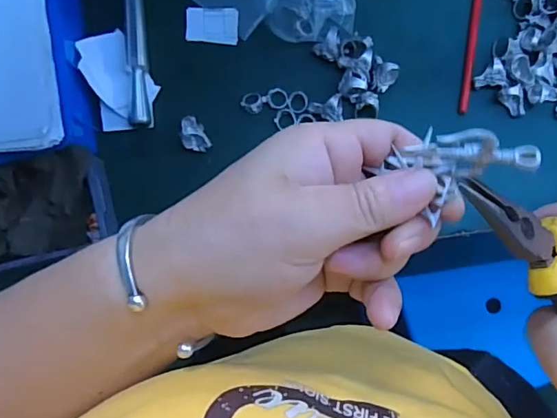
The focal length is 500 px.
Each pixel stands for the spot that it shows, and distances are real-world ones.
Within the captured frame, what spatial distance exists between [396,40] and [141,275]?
470 millimetres

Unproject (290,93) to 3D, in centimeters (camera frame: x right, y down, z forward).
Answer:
(1.6, -12.4, 54.3)

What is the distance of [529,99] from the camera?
1.694 ft

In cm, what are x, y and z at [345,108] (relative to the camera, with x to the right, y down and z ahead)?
(7.4, -11.0, 53.8)

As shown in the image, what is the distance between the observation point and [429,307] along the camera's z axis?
71.9 centimetres

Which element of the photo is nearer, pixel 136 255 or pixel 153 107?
pixel 136 255

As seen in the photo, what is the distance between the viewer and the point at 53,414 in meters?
0.206

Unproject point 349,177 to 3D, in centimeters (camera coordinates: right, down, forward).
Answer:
(2.7, -1.2, 18.7)

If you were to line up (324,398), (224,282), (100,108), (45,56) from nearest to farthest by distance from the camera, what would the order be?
(224,282), (324,398), (45,56), (100,108)

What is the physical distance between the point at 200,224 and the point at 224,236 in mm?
12

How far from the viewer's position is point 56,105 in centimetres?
45.3

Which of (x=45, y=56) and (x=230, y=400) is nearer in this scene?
(x=230, y=400)

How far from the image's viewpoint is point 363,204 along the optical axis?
6.86 inches

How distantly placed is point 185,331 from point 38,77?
0.331m

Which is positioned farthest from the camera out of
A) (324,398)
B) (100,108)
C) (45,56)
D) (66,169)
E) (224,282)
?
(100,108)

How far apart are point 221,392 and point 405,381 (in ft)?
0.354

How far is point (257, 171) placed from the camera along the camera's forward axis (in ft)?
0.583

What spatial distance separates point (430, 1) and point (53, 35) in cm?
38.8

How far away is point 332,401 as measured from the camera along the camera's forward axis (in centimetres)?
20.8

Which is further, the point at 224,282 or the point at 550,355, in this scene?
the point at 550,355

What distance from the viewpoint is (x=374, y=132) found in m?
0.188

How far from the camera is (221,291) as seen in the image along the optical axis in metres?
0.175

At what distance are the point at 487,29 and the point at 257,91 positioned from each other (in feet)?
0.880
